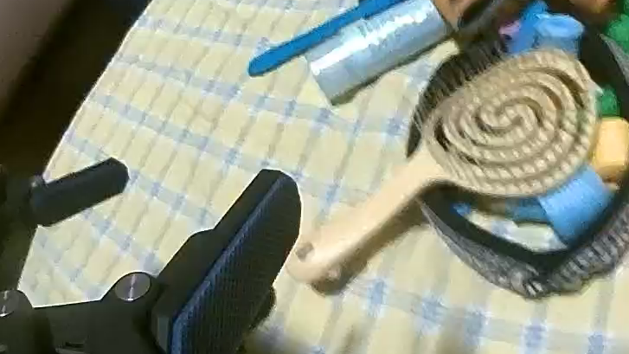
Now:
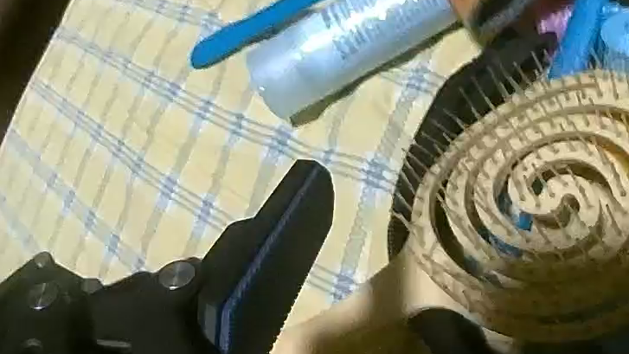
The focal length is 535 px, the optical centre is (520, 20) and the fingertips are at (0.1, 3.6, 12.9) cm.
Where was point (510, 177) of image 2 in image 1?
[482, 110]
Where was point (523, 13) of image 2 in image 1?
[489, 22]
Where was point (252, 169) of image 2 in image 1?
[302, 135]
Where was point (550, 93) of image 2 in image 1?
[506, 65]
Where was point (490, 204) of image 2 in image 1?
[470, 124]
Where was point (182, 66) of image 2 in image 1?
[241, 74]
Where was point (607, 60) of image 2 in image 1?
[541, 42]
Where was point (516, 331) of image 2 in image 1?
[489, 196]
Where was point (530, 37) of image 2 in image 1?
[494, 38]
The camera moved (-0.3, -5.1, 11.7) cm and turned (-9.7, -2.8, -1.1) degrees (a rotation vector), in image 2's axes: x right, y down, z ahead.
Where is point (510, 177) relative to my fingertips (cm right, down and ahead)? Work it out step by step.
Same point in image 1: (482, 110)
Lens distortion: small
Corrected for the turn = (482, 110) rotated by (9.7, 2.8, 1.1) degrees = (508, 18)
Disparity in y = 18 - 177 = -159 px
Pixels from centre = 18 - 20 = -2 px
Depth = (focal length × move down - pixels from centre × move ahead) / disparity = (535 × (-5.1) - (-2) × 11.7) / (-159) = (-2728.5 - (-23.4)) / (-159) = -2705.1 / (-159) = 17.0 cm
Right of the camera = (x - centre x) × depth / focal length = (510 - 520) × 17.0 / 535 = -0.3 cm
Down from the camera = (y - centre y) × depth / focal length = (177 - 20) × 17.0 / 535 = 5.0 cm
From the fingertips = (right, down, depth) - fingertips = (-0.3, 5.0, 17.0) - (0.1, 3.6, 12.9) = (-0.4, 1.4, 4.1) cm
If I closed now, would that point be between the fingertips? no
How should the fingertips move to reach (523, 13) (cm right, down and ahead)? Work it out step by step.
Same point in image 1: (489, 22)
Lens distortion: small
Corrected for the turn = (489, 22) rotated by (9.7, 2.8, 1.1) degrees = (516, -70)
Disparity in y = -70 - 13 = -83 px
Pixels from centre = -70 - 20 = -90 px
Depth = (focal length × move down - pixels from centre × move ahead) / disparity = (535 × (-5.1) - (-90) × 11.7) / (-83) = (-2728.5 - (-1053)) / (-83) = -1675.5 / (-83) = 20.2 cm
Right of the camera = (x - centre x) × depth / focal length = (523 - 520) × 20.2 / 535 = 0.1 cm
Down from the camera = (y - centre y) × depth / focal length = (13 - 20) × 20.2 / 535 = -0.3 cm
From the fingertips = (right, down, depth) - fingertips = (0.1, -0.3, 20.2) - (0.1, 3.6, 12.9) = (0.0, -3.9, 7.3) cm
If I closed now, would that point be between the fingertips? no
